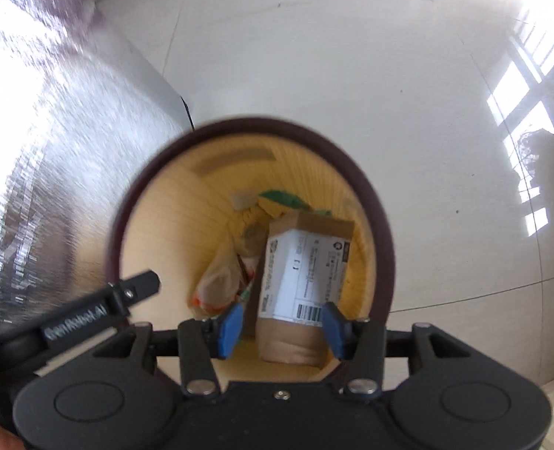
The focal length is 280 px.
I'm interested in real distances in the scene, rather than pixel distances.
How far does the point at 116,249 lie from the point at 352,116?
46.9cm

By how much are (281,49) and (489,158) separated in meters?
0.53

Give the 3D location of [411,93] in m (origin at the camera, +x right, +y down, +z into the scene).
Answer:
(0.279, -0.281, 0.483)

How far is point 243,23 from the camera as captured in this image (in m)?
0.63

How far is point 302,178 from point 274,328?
150 millimetres

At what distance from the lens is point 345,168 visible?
0.22 metres

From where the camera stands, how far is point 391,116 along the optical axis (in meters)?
0.48

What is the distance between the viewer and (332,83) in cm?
52.6

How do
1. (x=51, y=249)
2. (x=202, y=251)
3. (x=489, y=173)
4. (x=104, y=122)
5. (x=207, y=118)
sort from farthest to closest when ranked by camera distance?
(x=207, y=118) → (x=489, y=173) → (x=202, y=251) → (x=104, y=122) → (x=51, y=249)

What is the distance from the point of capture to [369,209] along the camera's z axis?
206mm

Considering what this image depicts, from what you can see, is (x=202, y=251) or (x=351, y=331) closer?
(x=351, y=331)

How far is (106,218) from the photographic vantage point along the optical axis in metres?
0.28

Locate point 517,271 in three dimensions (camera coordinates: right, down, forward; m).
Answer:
(0.460, 0.081, 0.371)

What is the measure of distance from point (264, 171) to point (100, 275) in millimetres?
219

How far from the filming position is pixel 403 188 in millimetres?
454

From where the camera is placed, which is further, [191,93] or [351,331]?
[191,93]

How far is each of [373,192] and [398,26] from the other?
2.065 feet

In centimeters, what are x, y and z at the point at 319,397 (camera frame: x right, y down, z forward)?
(0.9, 3.9, 5.3)

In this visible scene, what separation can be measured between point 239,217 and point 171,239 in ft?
0.31

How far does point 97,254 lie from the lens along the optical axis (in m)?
0.26

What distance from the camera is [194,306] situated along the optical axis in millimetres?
325

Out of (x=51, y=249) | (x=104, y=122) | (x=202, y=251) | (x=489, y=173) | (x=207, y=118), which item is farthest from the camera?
(x=207, y=118)
